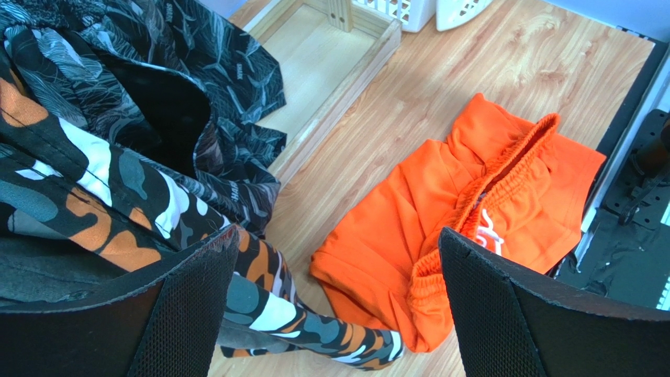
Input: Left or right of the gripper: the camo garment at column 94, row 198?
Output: Left
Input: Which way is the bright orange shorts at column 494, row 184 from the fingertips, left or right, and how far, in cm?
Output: 20.3 cm to the right
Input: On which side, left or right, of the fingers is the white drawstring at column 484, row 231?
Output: Right
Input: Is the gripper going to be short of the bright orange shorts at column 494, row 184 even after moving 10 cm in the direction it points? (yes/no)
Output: Yes
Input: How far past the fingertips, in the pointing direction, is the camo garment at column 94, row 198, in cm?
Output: 0.9 cm
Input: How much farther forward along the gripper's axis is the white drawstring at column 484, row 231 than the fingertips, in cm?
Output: 16.0 cm
